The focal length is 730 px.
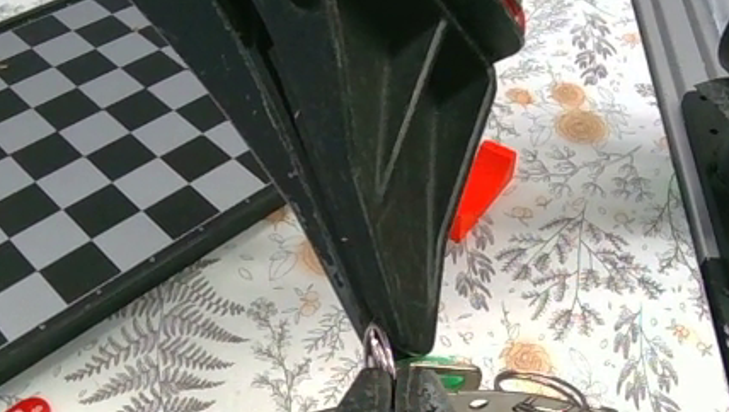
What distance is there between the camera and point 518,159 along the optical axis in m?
0.533

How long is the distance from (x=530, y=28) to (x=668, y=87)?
132 mm

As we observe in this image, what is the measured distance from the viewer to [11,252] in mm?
453

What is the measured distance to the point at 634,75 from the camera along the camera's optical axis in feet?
1.978

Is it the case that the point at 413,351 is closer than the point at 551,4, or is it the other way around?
the point at 413,351

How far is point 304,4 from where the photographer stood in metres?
0.147

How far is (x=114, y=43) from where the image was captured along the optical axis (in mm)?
611

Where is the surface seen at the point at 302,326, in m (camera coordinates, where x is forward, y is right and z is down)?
(0.432, -0.036, 0.072)

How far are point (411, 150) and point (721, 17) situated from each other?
594 millimetres

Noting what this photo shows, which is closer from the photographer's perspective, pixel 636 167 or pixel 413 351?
pixel 413 351

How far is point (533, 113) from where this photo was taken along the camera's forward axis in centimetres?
57.1

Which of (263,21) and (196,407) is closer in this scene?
(263,21)

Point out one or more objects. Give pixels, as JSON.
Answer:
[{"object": "small wire ring", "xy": [378, 351]}]

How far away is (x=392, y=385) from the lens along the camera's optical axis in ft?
0.419

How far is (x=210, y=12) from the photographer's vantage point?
0.155 meters

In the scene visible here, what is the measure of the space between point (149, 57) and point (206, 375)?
11.40 inches

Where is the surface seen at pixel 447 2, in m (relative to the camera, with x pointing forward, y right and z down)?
(0.179, 0.020, -0.048)

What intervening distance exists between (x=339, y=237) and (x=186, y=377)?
0.284 metres
